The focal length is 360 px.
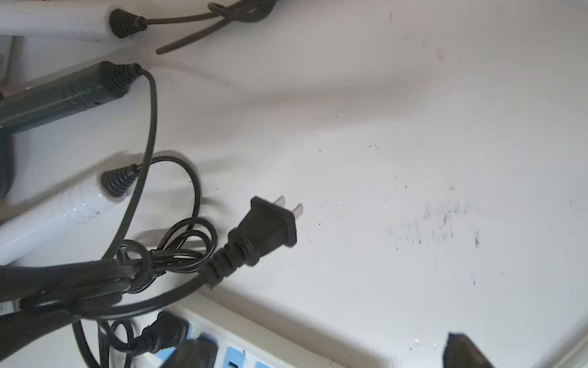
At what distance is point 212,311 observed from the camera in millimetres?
293

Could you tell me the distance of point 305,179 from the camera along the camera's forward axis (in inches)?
10.88

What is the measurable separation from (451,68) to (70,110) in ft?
1.120

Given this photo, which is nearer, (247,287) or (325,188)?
(325,188)

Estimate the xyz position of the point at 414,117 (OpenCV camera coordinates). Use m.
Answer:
(0.085, -0.043, 0.245)

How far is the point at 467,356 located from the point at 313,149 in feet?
0.655

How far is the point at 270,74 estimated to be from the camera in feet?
0.953

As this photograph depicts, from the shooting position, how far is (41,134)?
397mm

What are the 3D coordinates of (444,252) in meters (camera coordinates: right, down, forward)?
(0.100, 0.042, 0.237)

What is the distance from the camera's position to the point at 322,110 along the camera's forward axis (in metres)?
0.272

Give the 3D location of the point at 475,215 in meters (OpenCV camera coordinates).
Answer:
(0.118, 0.018, 0.229)

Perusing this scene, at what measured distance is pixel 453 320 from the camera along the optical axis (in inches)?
9.23

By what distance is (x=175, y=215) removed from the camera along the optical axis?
32.5cm

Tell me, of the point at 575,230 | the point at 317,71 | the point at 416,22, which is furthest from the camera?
the point at 317,71

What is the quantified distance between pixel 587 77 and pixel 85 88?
0.389 meters

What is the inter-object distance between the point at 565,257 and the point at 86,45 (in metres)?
0.445

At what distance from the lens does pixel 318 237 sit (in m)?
0.272

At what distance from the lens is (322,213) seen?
0.888 feet

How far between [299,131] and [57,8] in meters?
0.262

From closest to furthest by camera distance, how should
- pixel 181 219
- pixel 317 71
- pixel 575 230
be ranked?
pixel 575 230 → pixel 317 71 → pixel 181 219

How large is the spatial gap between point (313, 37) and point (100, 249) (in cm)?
27.1

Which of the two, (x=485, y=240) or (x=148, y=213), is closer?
(x=485, y=240)

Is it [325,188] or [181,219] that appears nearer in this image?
[325,188]
